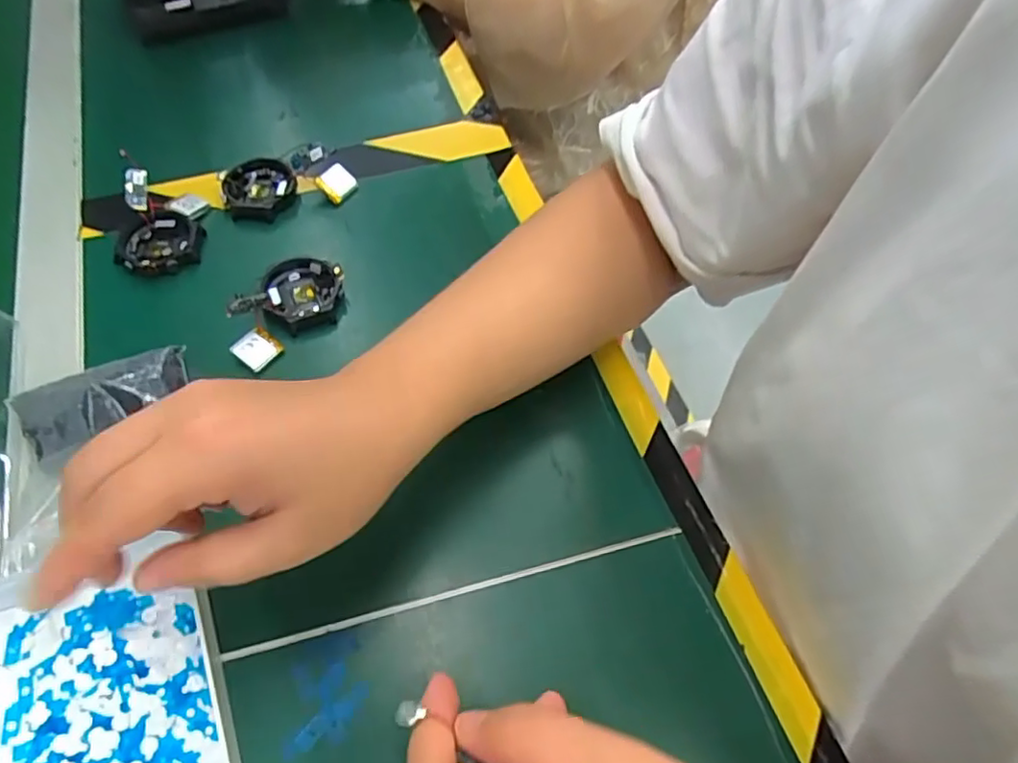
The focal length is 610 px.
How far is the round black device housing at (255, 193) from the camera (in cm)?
41.2
